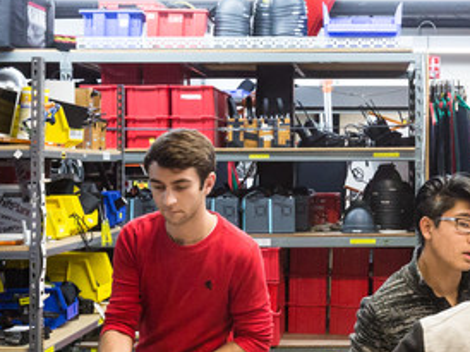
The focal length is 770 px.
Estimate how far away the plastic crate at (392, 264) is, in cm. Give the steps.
Edges: (375, 247), (375, 290)
Actual span ≈ 31.8 cm
Span in pixels = 290 − 247 = 43 px
Depth = focal length × actual span / span in pixels = 770 × 31.8 / 43 = 569.4 cm
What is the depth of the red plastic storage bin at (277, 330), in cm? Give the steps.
Edges: (278, 310), (277, 346)
Actual span ≈ 26.1 cm
Span in pixels = √((278 − 277)² + (346 − 310)²) = 36 px
Depth = focal length × actual span / span in pixels = 770 × 26.1 / 36 = 558.2 cm
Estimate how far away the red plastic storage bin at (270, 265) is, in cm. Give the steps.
Edges: (270, 246), (272, 283)
Actual span ≈ 25.8 cm
Span in pixels = √((272 − 270)² + (283 − 246)²) = 37 px
Depth = focal length × actual span / span in pixels = 770 × 25.8 / 37 = 536.9 cm
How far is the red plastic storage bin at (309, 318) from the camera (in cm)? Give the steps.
Edges: (285, 320), (327, 320)
Actual span ≈ 30.5 cm
Span in pixels = 327 − 285 = 42 px
Depth = focal length × actual span / span in pixels = 770 × 30.5 / 42 = 559.2 cm
